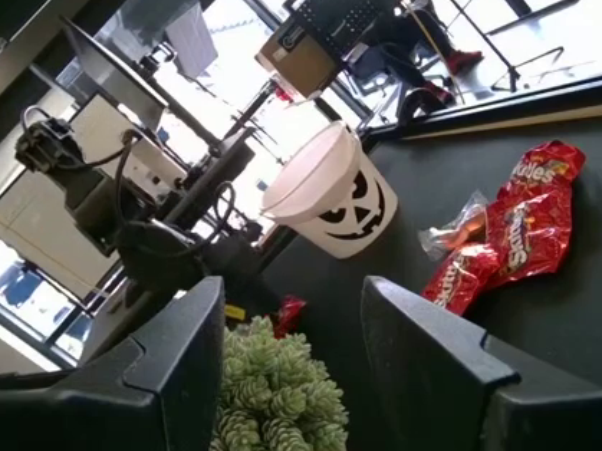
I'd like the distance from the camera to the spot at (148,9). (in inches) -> 132.2 in
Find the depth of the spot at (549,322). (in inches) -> 12.1 in
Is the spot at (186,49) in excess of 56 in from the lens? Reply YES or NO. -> YES
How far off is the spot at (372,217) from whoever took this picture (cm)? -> 55.4 cm
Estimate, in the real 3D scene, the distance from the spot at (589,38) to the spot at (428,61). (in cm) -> 84.5 cm
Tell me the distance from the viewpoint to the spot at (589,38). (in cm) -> 236.0 cm
